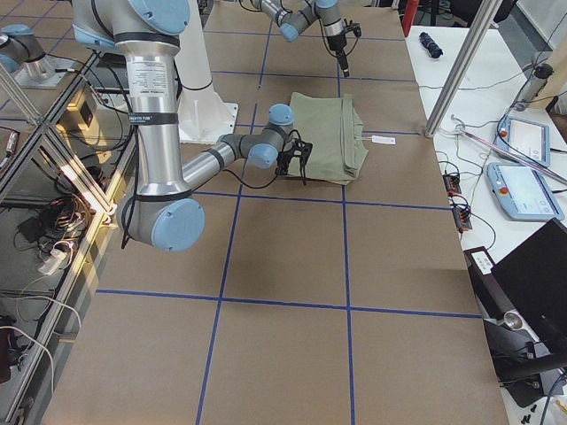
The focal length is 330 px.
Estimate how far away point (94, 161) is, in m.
2.304
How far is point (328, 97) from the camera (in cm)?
156.6
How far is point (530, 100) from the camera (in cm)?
169.7
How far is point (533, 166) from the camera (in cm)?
142.9
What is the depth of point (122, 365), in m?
0.913
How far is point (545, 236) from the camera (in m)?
0.812
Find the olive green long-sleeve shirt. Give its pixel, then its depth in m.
(332, 126), 1.468 m
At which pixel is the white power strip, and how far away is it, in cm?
(55, 257), 185.4 cm
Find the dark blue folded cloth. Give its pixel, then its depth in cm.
(432, 48), 197.7 cm
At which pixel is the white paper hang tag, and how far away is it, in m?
(378, 139), 1.430 m
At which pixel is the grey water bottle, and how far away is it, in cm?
(541, 73), 157.0 cm
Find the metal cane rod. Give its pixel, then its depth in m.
(462, 129), 1.622 m
